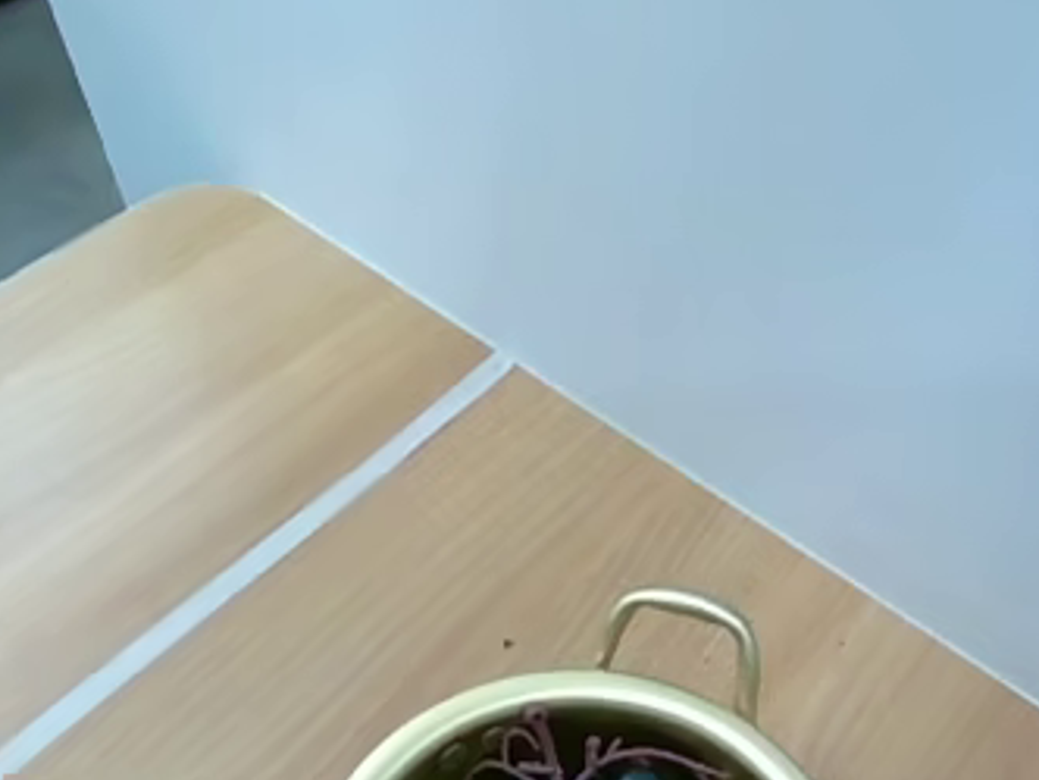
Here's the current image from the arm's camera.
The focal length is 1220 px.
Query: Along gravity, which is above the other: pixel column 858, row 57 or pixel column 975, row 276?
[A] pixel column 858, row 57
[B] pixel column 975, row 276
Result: [A]
